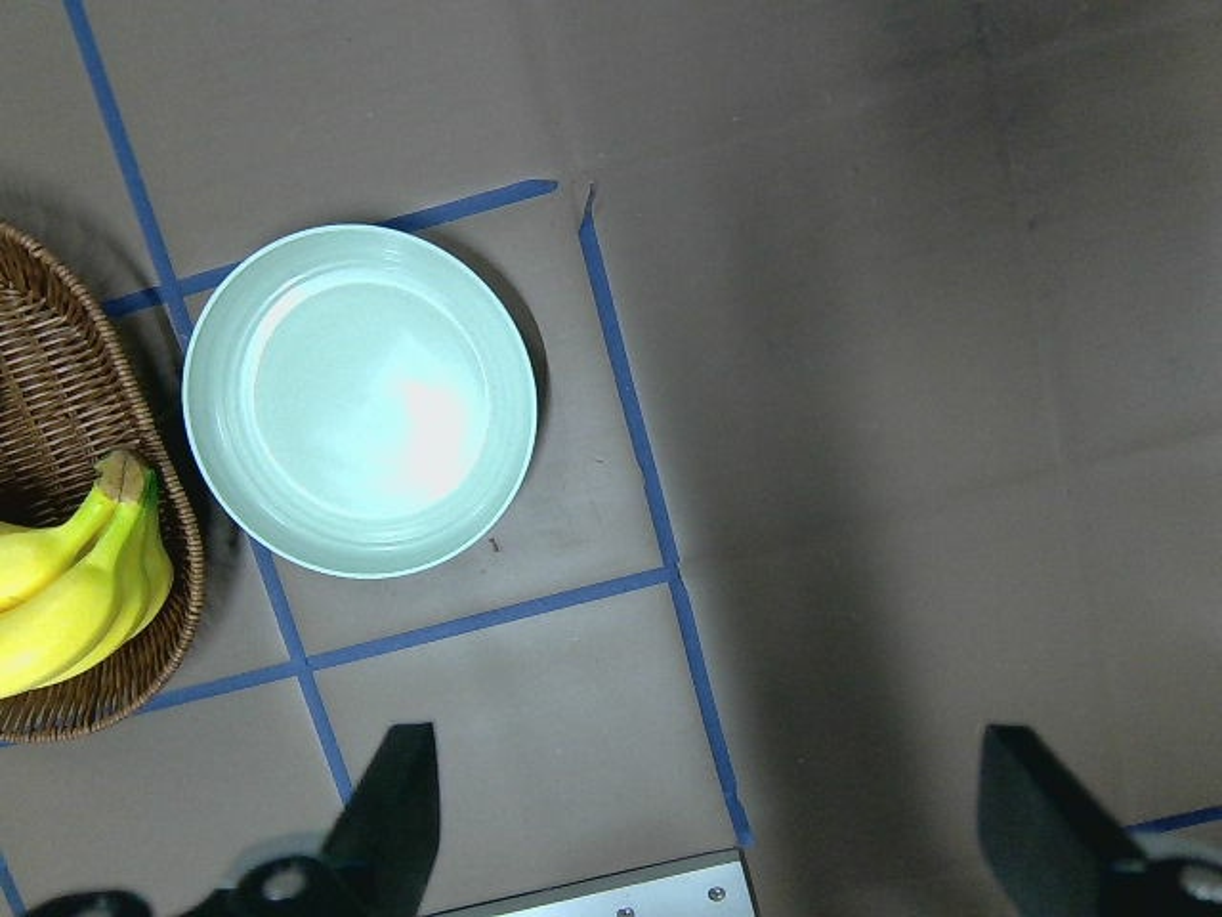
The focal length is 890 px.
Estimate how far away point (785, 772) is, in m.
0.555
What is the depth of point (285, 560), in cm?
52.9
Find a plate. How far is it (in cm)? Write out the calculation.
Location: (361, 400)
Edge pixels: (278, 240), (440, 563)
Size in pixels = sqrt((440 - 278)^2 + (563 - 240)^2) = 361 px
Real size: about 19.8 cm
Depth = focal length * real size / size in pixels = 890 * 19.8 / 361 = 48.8 cm
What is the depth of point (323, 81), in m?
0.483
